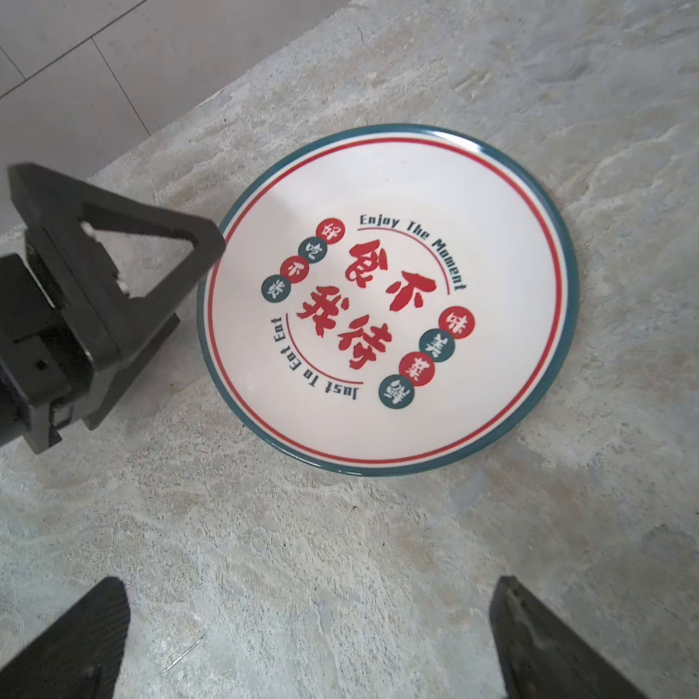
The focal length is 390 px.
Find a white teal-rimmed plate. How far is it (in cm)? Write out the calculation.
Position in the image: (390, 287)
Opposite edges: (330, 469), (449, 131)
Size in pixels = √((449 − 330)² + (469 − 131)²) = 358 px
Real size ≈ 19.6 cm
Depth = focal length × real size ÷ size in pixels = 390 × 19.6 ÷ 358 = 21.4 cm
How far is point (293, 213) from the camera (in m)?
0.249
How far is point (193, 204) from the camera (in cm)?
28.8
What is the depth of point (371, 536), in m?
0.196
